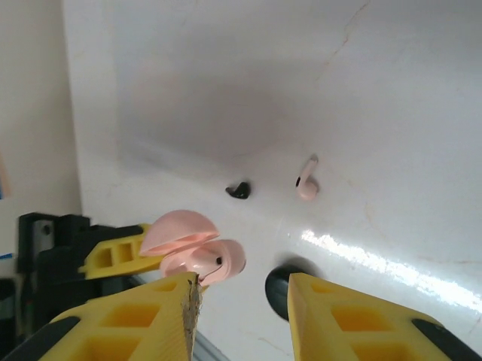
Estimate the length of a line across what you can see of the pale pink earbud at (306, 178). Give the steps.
Real span ≈ 2.9 cm
Endpoints: (306, 163), (307, 200)
Span in pixels = √((307 − 306)² + (200 − 163)²) = 37 px
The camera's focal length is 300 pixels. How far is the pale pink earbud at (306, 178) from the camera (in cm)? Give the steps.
Depth = focal length × real span / span in pixels = 300 × 2.9 / 37 = 23.5 cm
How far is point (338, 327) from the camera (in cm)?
6.0
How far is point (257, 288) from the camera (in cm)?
29.5
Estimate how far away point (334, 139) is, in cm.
21.3
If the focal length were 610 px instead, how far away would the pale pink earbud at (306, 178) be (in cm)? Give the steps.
Depth = focal length × real span / span in pixels = 610 × 2.9 / 37 = 47.8 cm
